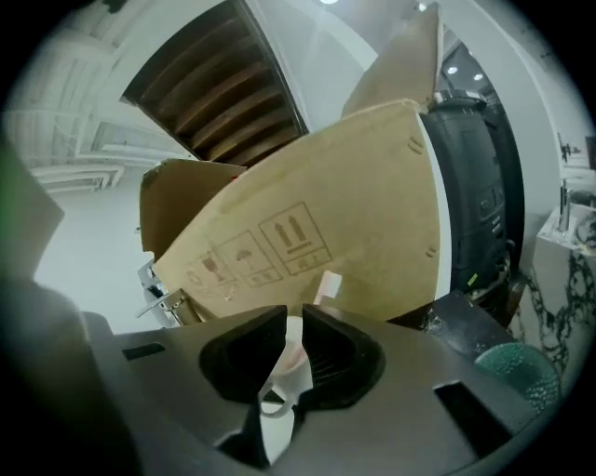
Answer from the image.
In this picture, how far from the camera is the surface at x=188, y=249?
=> 6.6 inches
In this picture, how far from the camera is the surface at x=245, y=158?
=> 64.8 inches
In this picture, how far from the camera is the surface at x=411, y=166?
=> 3.8 inches
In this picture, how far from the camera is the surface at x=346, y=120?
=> 3.6 inches
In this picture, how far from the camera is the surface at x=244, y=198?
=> 4.9 inches
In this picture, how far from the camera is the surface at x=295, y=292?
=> 6.4 inches
